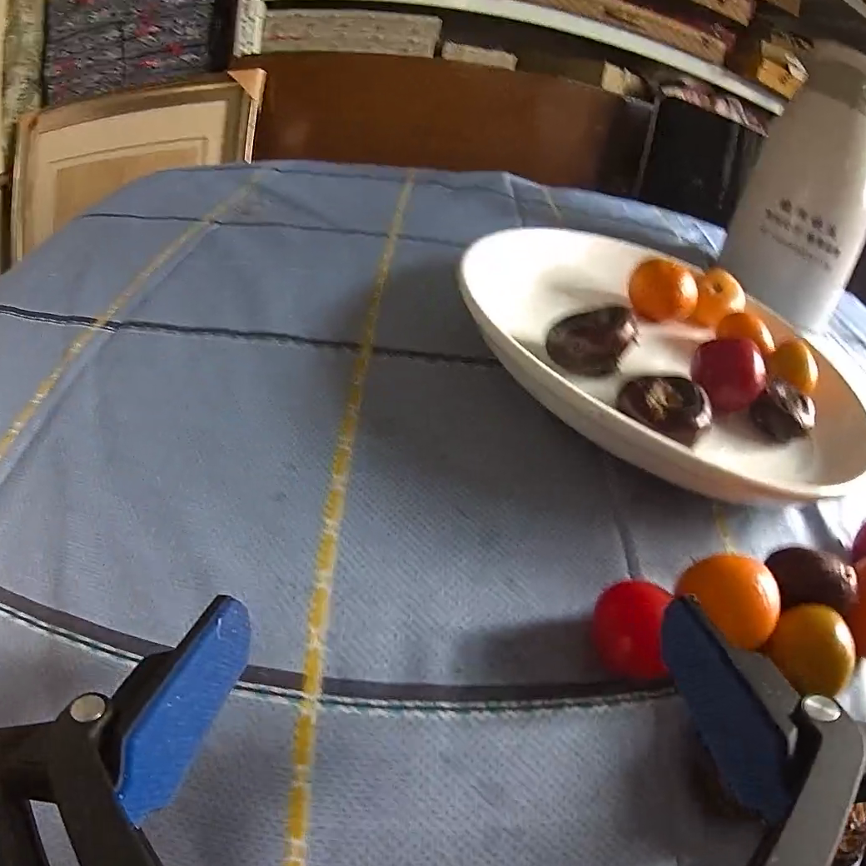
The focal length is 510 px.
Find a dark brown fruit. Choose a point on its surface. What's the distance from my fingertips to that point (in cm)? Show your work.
Where the fingertips would meet: pixel (452, 593), depth ≈ 13.1 cm
Dark brown fruit: pixel (588, 341), depth ≈ 22.0 cm
Forward = object depth - fingertip depth = 22.0 - 13.1 = 8.9 cm
Right of the fingertips ≈ 6.0 cm
Down from the fingertips ≈ -8.8 cm
Total distance = √(forward² + right² + down²) = √(8.9² + 6.0² + (-8.8)²) = 13.9 cm
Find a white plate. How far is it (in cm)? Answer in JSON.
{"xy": [528, 278], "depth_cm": 29.9}
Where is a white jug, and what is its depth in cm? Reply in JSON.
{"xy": [810, 195], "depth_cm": 33.2}
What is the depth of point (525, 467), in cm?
20.3
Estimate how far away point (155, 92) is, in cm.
74.9
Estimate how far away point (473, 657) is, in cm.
14.2
